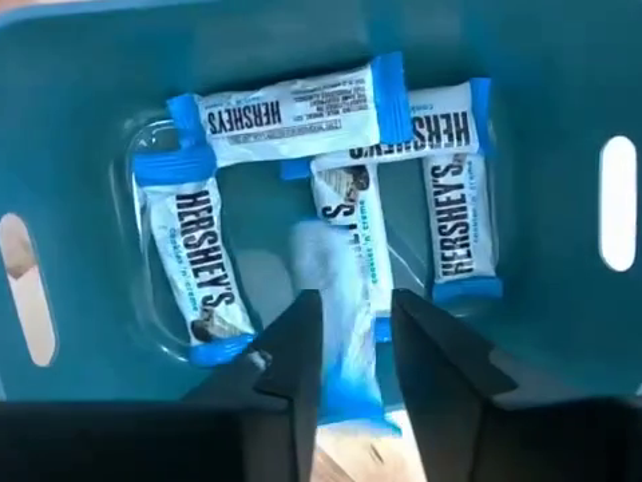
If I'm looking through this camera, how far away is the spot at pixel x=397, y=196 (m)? 0.198 m
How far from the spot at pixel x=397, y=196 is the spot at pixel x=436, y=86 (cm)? 5.0 cm
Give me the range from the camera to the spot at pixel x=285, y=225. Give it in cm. 19.4 cm
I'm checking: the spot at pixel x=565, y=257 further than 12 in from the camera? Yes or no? no
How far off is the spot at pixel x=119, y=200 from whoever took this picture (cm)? 18.1 cm
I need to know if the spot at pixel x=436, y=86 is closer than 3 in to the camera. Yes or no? no
